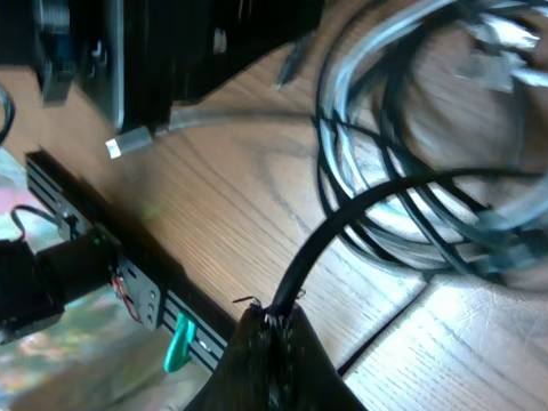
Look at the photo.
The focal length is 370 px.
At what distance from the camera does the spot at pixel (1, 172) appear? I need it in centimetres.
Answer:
Roughly 84.6 centimetres.
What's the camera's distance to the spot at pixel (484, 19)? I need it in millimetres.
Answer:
Roughly 167 millimetres.
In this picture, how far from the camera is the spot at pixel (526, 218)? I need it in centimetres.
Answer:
Roughly 18.0 centimetres.
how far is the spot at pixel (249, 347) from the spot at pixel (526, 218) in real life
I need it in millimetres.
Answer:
Roughly 167 millimetres.
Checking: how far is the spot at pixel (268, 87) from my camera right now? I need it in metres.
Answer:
Roughly 0.248 metres.
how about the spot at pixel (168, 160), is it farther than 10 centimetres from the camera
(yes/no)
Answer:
Yes.
